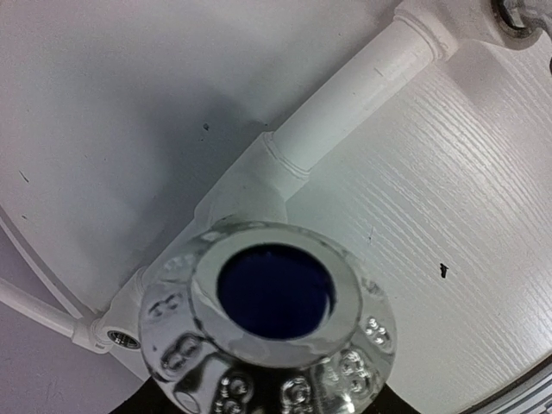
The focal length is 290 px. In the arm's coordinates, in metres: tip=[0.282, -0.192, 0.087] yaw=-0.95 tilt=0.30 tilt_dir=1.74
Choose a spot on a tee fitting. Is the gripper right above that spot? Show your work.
Tee fitting: pixel (245, 186)
Going straight down, the gripper lands at: (310, 241)
Gap right in the image: about -0.029 m
Gap up in the image: about 0.042 m
Image right, in the arm's axes = (cos(yaw), sin(yaw)) = (cos(-0.95), sin(-0.95)) = (0.582, -0.813)
Image up, in the arm's axes = (-sin(yaw), cos(yaw)) = (0.813, 0.582)
Move = gap right * image right + gap up * image up = -0.029 * (0.582, -0.813) + 0.042 * (0.813, 0.582) = (0.017, 0.048) m
New position = tip + move = (0.282, -0.192) + (0.017, 0.048) = (0.299, -0.144) m
Distance to move = sqrt(0.017^2 + 0.048^2) = 0.051 m
Lined up (within 0.02 m)? 0.051 >= 0.02, so no
